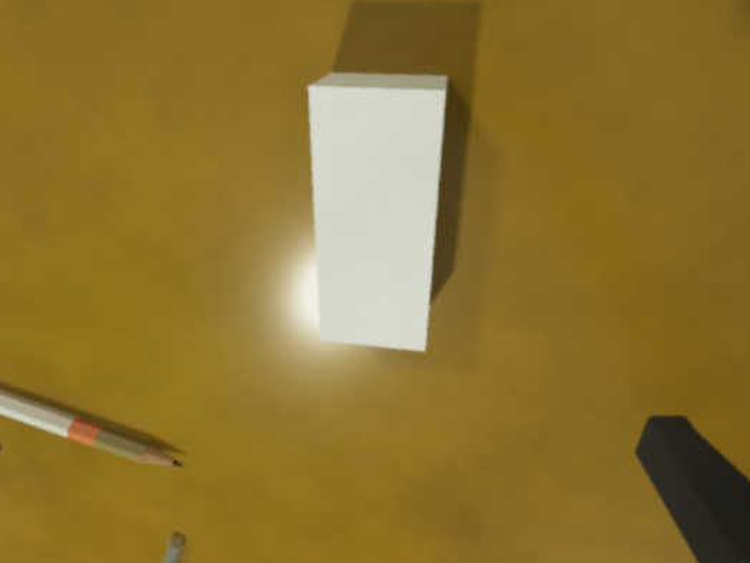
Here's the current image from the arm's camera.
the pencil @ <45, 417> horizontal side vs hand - Left
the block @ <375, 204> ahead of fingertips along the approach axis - 0.07 m
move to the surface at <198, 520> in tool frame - Left: 0.08 m, then down: 0.18 m, then forward: 0.11 m
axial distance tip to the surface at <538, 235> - 0.09 m
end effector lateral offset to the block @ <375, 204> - Right: 0.01 m
